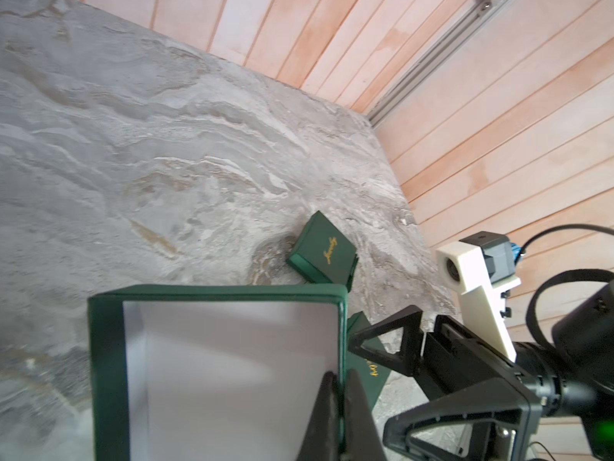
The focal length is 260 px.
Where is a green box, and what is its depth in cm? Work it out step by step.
Pixel: (323, 257)
Edge pixels: (300, 234), (352, 278)
Size in the image = sqrt((352 - 300)**2 + (278 - 234)**2) = 68 px
True size ~ 9.4 cm
Depth = focal length * true size / size in the image = 260 * 9.4 / 68 = 35.9 cm
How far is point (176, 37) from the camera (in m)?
0.37
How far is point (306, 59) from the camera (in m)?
0.50
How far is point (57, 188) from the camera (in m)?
0.21
